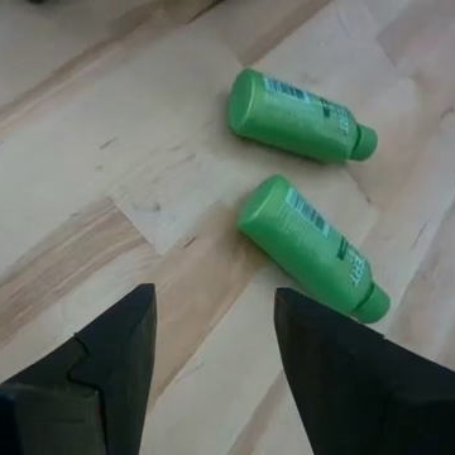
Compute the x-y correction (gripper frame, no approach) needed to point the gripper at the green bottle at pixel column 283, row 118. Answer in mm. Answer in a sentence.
To line the gripper up with the green bottle at pixel column 283, row 118 in its own frame, it should move 47mm right and 37mm up.
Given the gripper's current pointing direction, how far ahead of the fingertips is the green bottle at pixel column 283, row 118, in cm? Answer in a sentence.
Moving straight along its axis, the tool tip reaches the level of the green bottle at pixel column 283, row 118 after 13.6cm.
